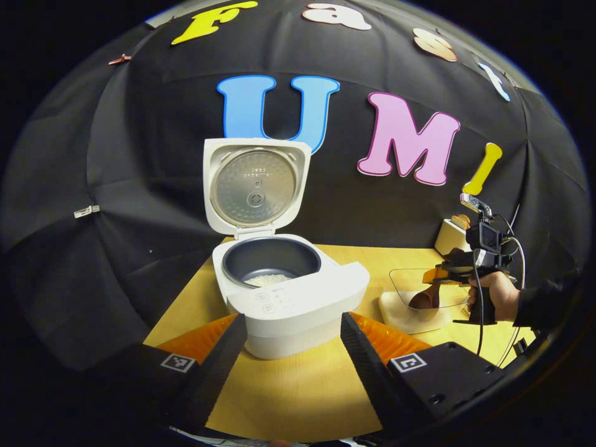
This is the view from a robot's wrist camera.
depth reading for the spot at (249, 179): 41.5 cm
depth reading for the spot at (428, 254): 74.3 cm
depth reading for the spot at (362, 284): 27.2 cm
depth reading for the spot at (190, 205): 61.5 cm
